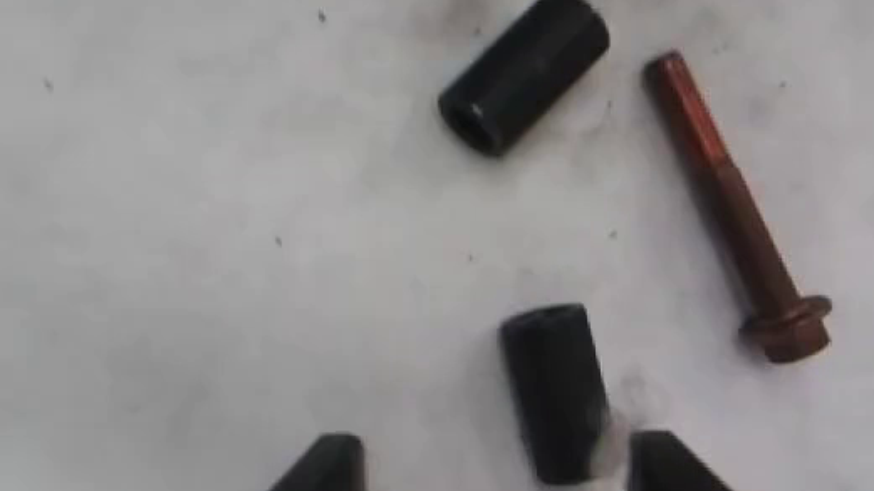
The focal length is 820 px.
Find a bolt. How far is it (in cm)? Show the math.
Position in the image: (735, 210)
Endpoints: (646, 87), (808, 356)
Apparent size = √((808 − 646)² + (356 − 87)²) = 314 px
True size ≈ 7.1 cm
Depth = focal length × true size / apparent size = 820 × 7.1 / 314 = 18.5 cm
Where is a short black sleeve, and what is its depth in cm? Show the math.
Position in the image: (556, 392)
Endpoints: (540, 308), (579, 481)
Apparent size = √((579 − 540)² + (481 − 308)²) = 177 px
True size ≈ 3.6 cm
Depth = focal length × true size / apparent size = 820 × 3.6 / 177 = 16.7 cm
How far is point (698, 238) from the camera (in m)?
0.20
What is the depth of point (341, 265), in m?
0.17
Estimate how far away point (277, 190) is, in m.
0.17
